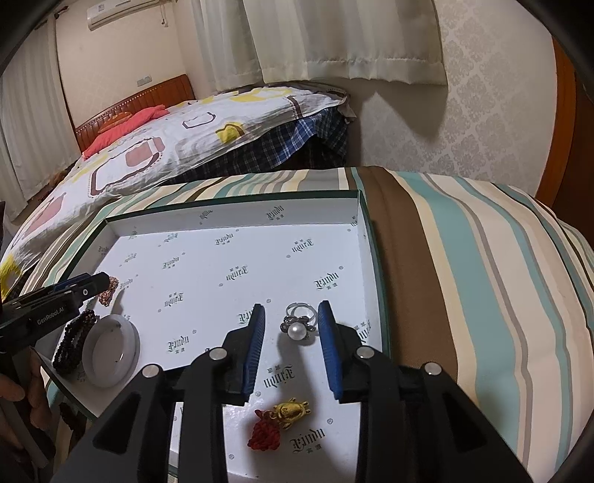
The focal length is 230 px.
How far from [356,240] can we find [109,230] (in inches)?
12.49

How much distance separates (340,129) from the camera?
2.501 feet

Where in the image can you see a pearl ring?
(299, 325)

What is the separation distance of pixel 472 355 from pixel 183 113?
124.8 cm

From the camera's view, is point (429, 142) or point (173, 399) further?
point (429, 142)

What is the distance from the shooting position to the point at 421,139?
1.838ft

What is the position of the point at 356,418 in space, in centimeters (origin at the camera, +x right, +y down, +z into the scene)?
(3.6, 8.7, 9.4)

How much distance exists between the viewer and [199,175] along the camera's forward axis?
0.568 m

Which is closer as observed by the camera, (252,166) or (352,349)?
(352,349)

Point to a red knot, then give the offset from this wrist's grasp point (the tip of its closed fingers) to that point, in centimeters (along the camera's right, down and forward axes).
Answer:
(265, 433), offset (-1.3, 5.3, -4.2)

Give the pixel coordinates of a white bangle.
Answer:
[111, 349]

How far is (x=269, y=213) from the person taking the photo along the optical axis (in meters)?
0.205

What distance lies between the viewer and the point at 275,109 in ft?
1.965

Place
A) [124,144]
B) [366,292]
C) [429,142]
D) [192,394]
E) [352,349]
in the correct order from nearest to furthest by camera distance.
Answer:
[192,394]
[352,349]
[366,292]
[429,142]
[124,144]

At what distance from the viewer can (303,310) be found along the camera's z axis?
0.148m

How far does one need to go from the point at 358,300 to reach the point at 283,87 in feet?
3.218

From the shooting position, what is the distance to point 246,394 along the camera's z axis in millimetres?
65

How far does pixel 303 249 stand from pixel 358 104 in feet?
2.499

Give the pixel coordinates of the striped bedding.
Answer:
[483,279]

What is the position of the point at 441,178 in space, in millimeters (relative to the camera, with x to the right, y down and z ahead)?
(236, -117, 281)

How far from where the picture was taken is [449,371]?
0.319 feet
